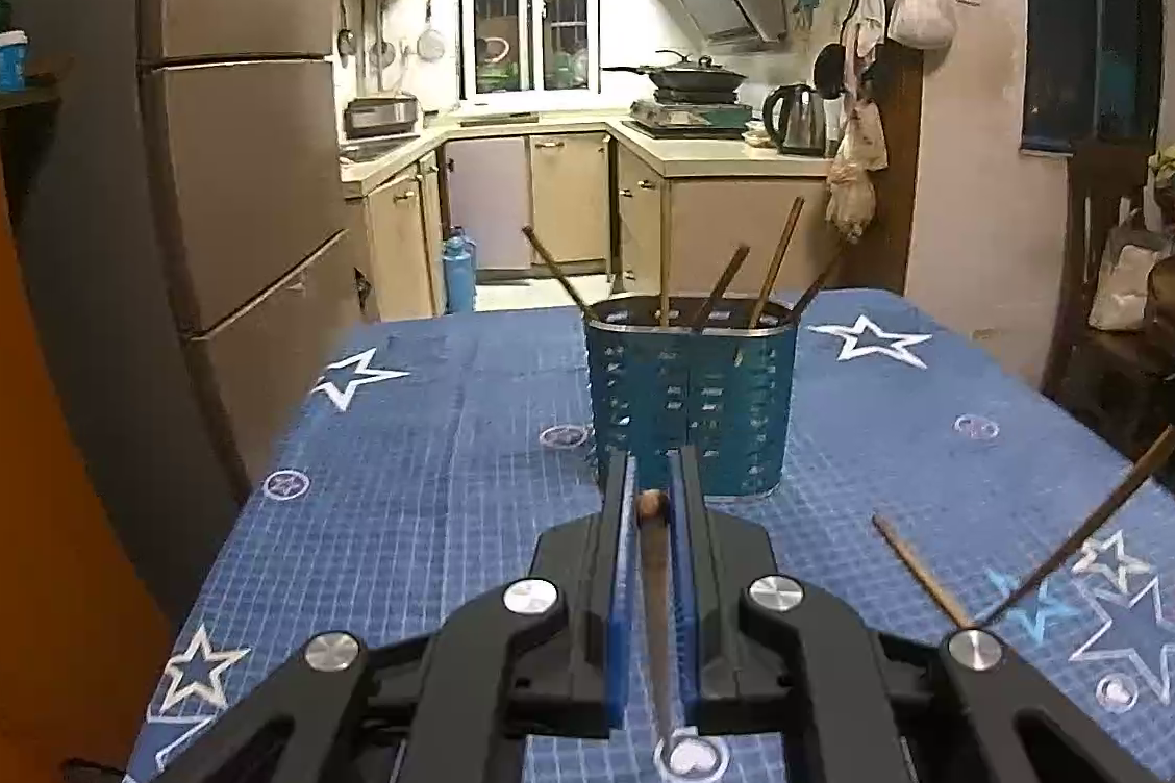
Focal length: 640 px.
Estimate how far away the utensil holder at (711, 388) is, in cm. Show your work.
Physical size ≈ 14.4 cm
Edge pixels: (590, 393), (789, 397)
Apparent size = √((789 - 590)² + (397 - 393)²) = 199 px
Distance = focal length · physical size / apparent size = 640 · 14.4 / 199 = 46.3 cm
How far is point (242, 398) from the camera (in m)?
0.76
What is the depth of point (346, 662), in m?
0.06
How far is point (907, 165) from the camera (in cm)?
147.8
